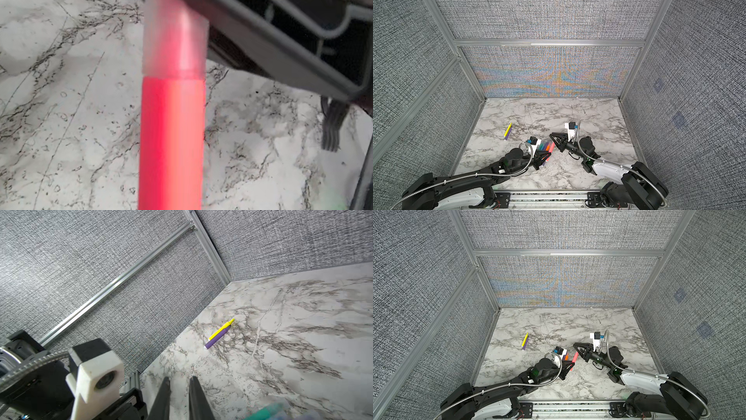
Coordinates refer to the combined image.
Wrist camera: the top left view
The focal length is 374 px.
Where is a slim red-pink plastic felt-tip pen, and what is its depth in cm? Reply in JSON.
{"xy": [169, 172], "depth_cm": 8.4}
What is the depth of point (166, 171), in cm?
8.4
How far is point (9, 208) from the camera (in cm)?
24.9
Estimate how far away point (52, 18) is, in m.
0.381
